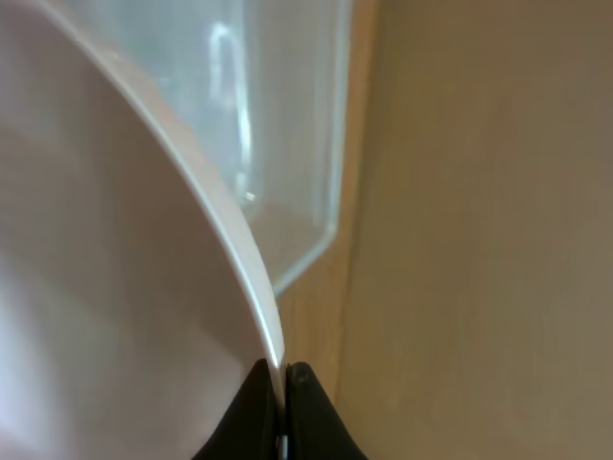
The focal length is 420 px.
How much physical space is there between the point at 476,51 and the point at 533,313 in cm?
35.2

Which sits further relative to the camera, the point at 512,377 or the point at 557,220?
the point at 512,377

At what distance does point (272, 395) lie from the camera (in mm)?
75

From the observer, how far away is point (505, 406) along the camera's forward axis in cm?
67.4

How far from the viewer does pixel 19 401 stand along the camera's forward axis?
14.0 centimetres

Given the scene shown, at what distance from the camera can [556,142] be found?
481mm

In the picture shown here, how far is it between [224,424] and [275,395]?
1.6cm

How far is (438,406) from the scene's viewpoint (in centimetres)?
76.5

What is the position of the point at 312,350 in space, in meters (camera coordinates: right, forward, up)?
(0.009, 0.730, -0.212)

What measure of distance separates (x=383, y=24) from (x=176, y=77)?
330 millimetres

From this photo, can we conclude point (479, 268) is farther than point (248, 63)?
Yes

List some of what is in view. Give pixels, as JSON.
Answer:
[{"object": "pink plate", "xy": [38, 256]}]

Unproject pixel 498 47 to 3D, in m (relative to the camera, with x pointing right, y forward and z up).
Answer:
(0.215, 0.476, 0.205)

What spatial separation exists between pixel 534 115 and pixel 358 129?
0.22 m

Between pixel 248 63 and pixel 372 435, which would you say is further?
pixel 372 435

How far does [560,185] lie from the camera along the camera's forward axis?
498 mm

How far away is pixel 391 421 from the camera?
2.832 ft

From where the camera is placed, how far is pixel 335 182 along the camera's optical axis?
368mm
